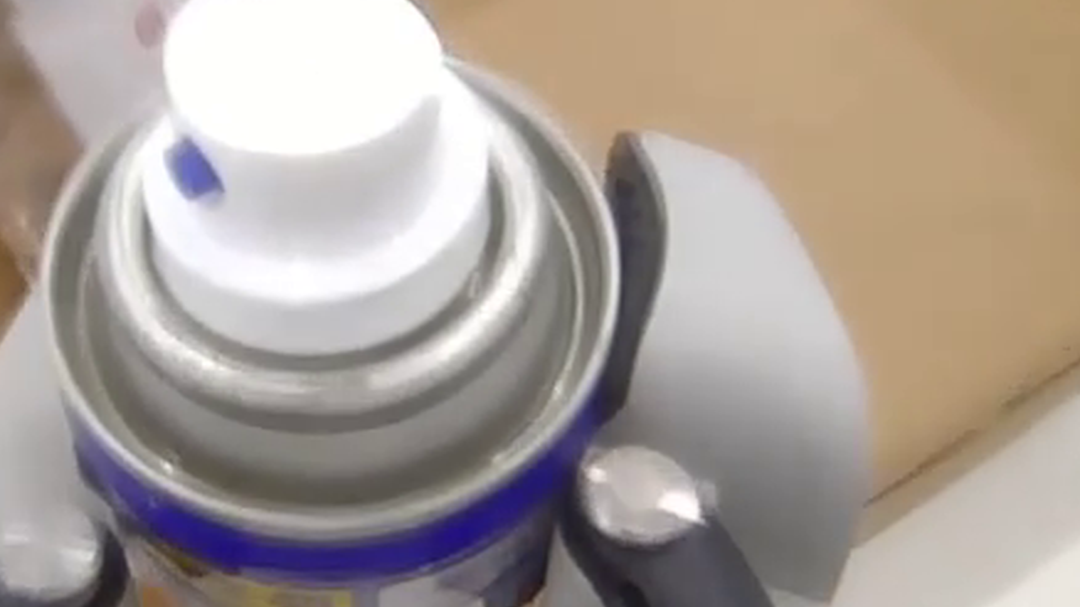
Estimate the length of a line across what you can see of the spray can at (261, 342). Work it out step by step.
Actual size ≈ 4.0 cm
Endpoints: (42, 271), (581, 448)
Size in pixels = √((581 − 42)² + (448 − 271)²) = 567 px
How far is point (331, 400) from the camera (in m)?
0.073
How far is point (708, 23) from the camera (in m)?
0.315
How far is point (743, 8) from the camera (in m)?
0.315
